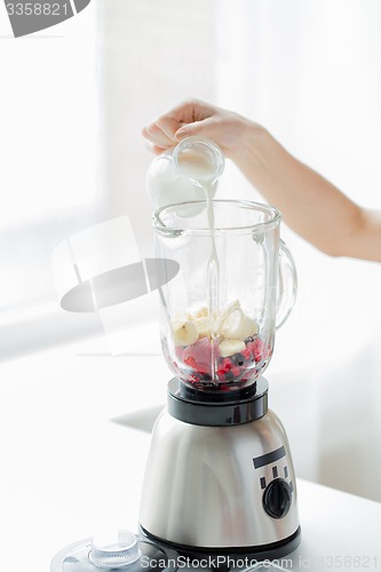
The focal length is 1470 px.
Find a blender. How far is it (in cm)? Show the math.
Position in the image: (221, 386)
Opposite edges: (221, 200), (221, 554)
Size in pixels = 554 - 200 = 354 px
Actual size: about 38.2 cm
Depth = focal length * actual size / size in pixels = 1470 * 38.2 / 354 = 158.6 cm
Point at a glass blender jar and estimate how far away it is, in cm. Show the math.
Position in the image: (222, 290)
Opposite edges: (220, 388), (224, 200)
Size in pixels = sqrt((224 - 220)^2 + (388 - 200)^2) = 188 px
Actual size: about 20.4 cm
Depth = focal length * actual size / size in pixels = 1470 * 20.4 / 188 = 159.5 cm
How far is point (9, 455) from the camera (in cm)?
192.9
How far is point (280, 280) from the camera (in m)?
1.653
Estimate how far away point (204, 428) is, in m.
1.578
